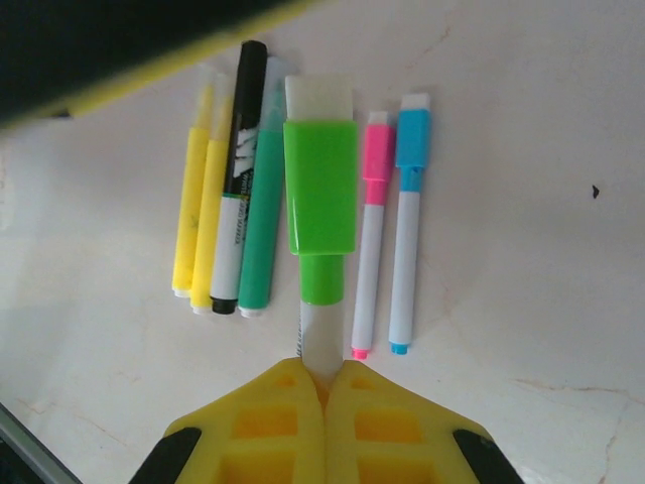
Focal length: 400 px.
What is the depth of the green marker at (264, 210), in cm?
20.9
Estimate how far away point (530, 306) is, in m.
0.158
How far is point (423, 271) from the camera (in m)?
0.177
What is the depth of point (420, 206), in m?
0.177
